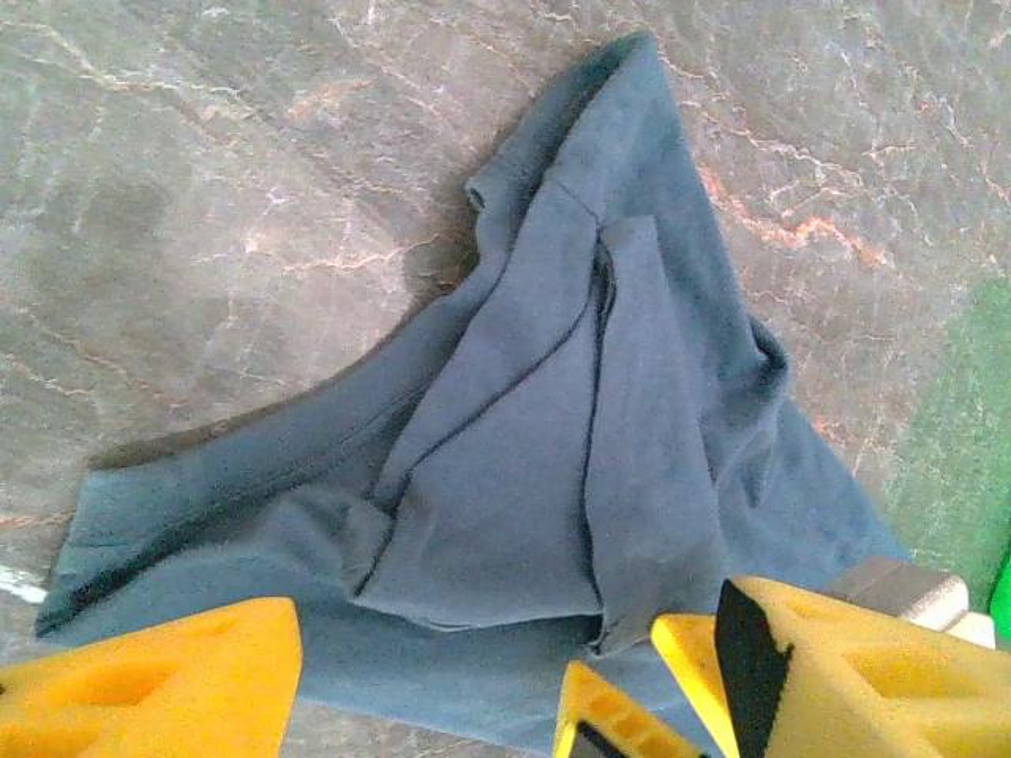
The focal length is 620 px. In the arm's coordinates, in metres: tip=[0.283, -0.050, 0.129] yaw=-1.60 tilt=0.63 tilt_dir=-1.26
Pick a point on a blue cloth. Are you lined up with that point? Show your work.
Blue cloth: at (577, 446)
Where the gripper would land, going straight down: (290, 421)
Gap right in the picture ~ 0.094 m
Gap up in the picture ~ -0.021 m
Picture right, in the arm's axes = (cos(yaw), sin(yaw)) = (cos(-1.60), sin(-1.60)) = (-0.029, -1.000)
Picture up, in the arm's axes = (-sin(yaw), cos(yaw)) = (1.000, -0.029)
Move = gap right * picture right + gap up * picture up = 0.094 * (-0.029, -1.000) + (-0.021) * (1.000, -0.029) = (-0.024, -0.093) m
Goal = tip + move = (0.283, -0.050) + (-0.024, -0.093) = (0.259, -0.143) m
Distance to move = sqrt((-0.024)**2 + (-0.093)**2) = 0.096 m
Lined up (within 0.02 m)? 0.096 >= 0.02, so no
